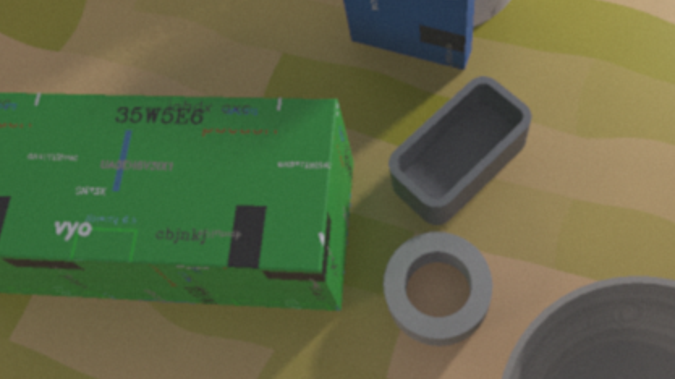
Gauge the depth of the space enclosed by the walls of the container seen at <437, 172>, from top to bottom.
2.3cm

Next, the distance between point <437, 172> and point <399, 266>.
6.0cm

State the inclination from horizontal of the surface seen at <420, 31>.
90°

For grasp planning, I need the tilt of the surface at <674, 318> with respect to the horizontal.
56°

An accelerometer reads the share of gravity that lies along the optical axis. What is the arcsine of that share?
67°

